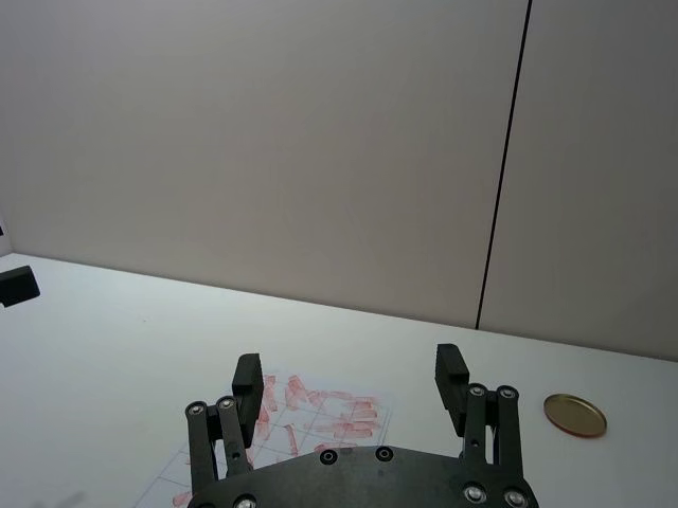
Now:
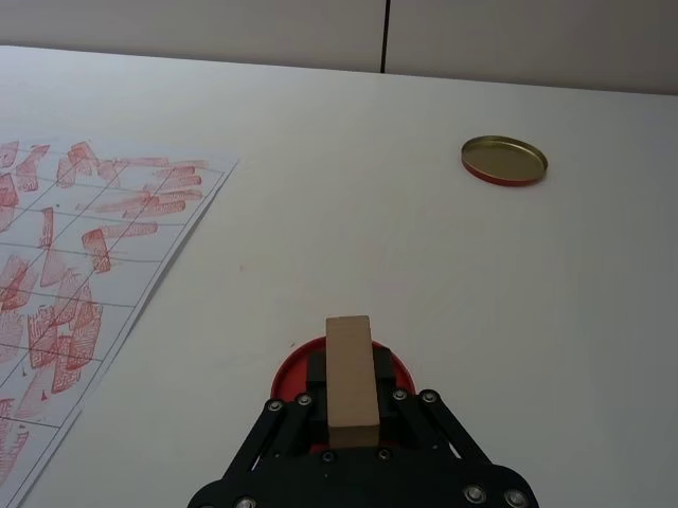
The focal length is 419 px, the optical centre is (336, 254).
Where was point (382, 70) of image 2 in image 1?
[477, 325]
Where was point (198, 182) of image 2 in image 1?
[375, 415]
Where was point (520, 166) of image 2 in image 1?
[587, 422]
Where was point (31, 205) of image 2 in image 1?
[277, 422]
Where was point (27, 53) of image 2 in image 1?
[238, 296]
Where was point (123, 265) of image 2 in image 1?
hidden
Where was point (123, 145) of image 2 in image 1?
[319, 380]
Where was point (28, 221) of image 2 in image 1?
[279, 434]
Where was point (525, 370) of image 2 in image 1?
out of view
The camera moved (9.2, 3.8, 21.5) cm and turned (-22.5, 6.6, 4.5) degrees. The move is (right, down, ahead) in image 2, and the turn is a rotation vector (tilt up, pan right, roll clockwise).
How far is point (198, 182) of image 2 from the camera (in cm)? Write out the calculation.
Same point in image 1: (375, 415)
Lens distortion: small
With the camera's turn undone = (375, 415) rotated by (22.5, -6.6, -4.5) degrees = (330, 241)
Shift in x = 330 - 198 = 132 px
Pixels from centre = 330 - 336 = -6 px
Depth = (focal length * move right - pixels from centre * move ahead) / shift = (419 * 9.2 - (-6) * 21.5) / 132 = (3854.8 - (-129)) / 132 = 3983.8 / 132 = 30.2 cm
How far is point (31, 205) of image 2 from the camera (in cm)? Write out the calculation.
Same point in image 1: (277, 422)
Lens distortion: small
With the camera's turn undone = (277, 422) rotated by (22.5, -6.6, -4.5) degrees = (239, 256)
Shift in x = 239 - 31 = 208 px
Pixels from centre = 239 - 336 = -97 px
Depth = (focal length * move right - pixels from centre * move ahead) / shift = (419 * 9.2 - (-97) * 21.5) / 208 = (3854.8 - (-2085.5)) / 208 = 5940.3 / 208 = 28.6 cm
